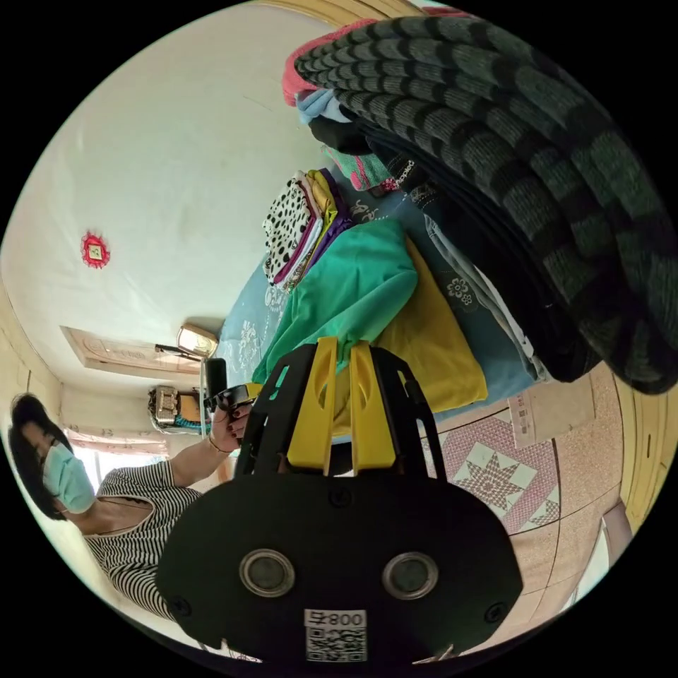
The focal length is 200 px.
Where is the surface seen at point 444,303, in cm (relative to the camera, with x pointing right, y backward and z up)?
(18.5, -32.1, 7.2)

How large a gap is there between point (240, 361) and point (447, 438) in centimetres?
123.1

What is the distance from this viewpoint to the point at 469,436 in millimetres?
702

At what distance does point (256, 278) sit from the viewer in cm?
113.0

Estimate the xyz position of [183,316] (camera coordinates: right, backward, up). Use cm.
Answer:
(-133.7, -135.9, 23.5)

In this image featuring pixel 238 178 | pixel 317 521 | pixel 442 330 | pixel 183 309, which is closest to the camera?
pixel 317 521

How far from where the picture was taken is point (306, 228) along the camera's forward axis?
0.503 metres

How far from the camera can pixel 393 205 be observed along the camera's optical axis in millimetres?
467

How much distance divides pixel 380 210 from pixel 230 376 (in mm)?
1326

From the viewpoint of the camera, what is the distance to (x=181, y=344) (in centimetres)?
156.4

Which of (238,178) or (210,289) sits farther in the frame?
(210,289)

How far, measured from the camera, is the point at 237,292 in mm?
1337

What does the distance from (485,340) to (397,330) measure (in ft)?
0.521

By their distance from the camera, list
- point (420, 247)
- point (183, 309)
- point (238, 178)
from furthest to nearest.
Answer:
point (183, 309) → point (238, 178) → point (420, 247)

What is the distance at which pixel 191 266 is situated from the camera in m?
1.006

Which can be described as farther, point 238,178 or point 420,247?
point 238,178

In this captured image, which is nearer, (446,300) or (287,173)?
(446,300)

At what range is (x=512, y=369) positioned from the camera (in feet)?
0.812

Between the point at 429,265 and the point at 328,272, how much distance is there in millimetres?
218

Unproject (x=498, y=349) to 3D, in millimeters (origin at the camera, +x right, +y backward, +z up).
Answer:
(260, -266, -10)

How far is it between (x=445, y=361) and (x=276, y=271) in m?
0.581

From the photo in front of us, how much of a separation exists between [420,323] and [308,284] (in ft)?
0.857

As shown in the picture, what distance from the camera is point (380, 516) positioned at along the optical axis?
1.55 inches
